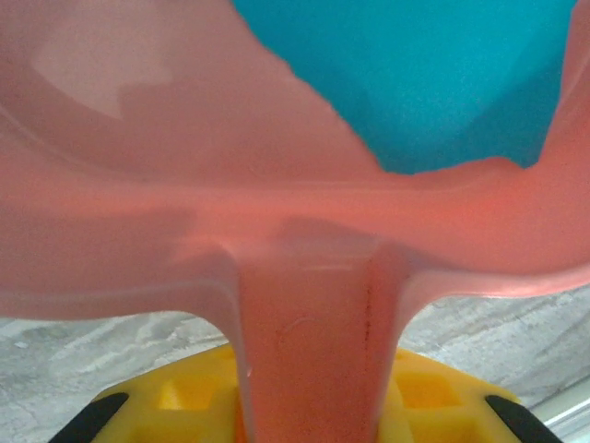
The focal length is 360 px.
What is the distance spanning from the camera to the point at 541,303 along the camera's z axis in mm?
143

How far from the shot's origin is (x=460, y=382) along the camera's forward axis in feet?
0.22

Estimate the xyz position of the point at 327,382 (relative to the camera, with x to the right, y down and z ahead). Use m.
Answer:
(0.005, 0.028, 0.064)

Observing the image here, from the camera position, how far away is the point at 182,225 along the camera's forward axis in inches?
2.67

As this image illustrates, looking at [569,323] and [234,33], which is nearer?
[234,33]

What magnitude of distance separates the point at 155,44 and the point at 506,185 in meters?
0.08

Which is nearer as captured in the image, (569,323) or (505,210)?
(505,210)

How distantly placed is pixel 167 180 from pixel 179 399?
0.144ft

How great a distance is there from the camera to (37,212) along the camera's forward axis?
64mm

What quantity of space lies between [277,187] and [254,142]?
0.035 feet

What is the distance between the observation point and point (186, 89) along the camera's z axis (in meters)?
0.07

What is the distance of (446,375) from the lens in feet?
0.23

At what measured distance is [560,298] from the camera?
144 millimetres

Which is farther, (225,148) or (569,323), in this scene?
(569,323)

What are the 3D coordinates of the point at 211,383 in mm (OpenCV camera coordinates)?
(-17, 32, 71)

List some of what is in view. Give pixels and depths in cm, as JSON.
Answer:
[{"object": "dustpan", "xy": [138, 185], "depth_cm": 7.5}]

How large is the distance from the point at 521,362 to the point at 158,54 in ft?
0.63

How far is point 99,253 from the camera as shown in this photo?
60 millimetres
